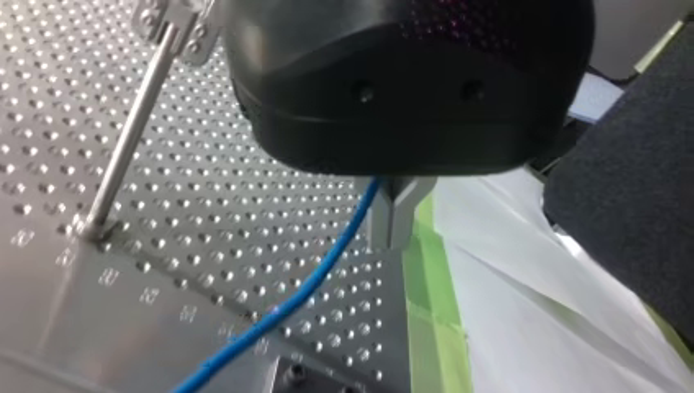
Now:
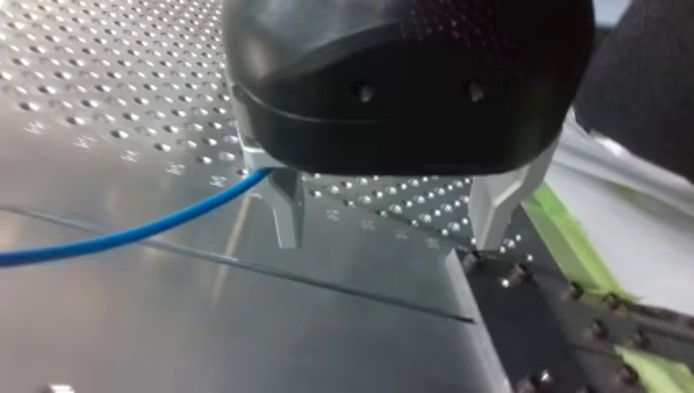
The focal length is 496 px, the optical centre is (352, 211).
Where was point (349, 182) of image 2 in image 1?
[198, 256]
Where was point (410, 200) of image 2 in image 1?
[265, 287]
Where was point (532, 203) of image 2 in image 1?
[421, 306]
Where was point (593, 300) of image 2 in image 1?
out of view
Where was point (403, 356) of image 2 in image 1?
out of view
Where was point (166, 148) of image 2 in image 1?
out of view
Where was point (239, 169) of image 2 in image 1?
[61, 226]
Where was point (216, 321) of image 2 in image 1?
out of view
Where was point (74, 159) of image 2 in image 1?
out of view
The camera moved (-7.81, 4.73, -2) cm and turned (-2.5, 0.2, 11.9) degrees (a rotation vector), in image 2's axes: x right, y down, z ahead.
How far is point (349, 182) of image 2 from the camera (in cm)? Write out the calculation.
Same point in image 1: (198, 256)
Lens distortion: small
Corrected for the turn = (198, 256) rotated by (2.5, -0.2, -11.9) degrees = (207, 265)
Shift in x = 207 − 349 = -142 px
Pixels from centre = 207 − 352 = -145 px
Depth = (focal length × move right − pixels from centre × move ahead) / shift = (496 × (-7.81) − (-145) × (-2)) / (-142) = (-3873.76 − 290) / (-142) = -4163.76 / (-142) = 29.3 cm
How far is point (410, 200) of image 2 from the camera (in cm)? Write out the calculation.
Same point in image 1: (265, 287)
Lens distortion: small
Corrected for the turn = (265, 287) rotated by (2.5, -0.2, -11.9) degrees = (279, 282)
Shift in x = 279 − 410 = -131 px
Pixels from centre = 279 − 352 = -73 px
Depth = (focal length × move right − pixels from centre × move ahead) / shift = (496 × (-7.81) − (-73) × (-2)) / (-131) = (-3873.76 − 146) / (-131) = -4019.76 / (-131) = 30.7 cm
